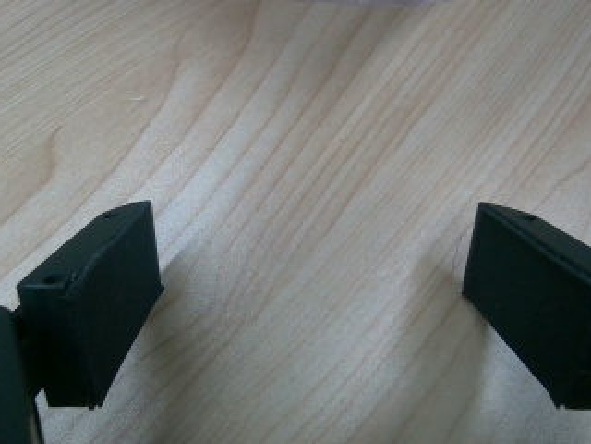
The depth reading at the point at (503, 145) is five inches.
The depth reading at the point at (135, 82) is five inches.
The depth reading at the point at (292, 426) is four inches.
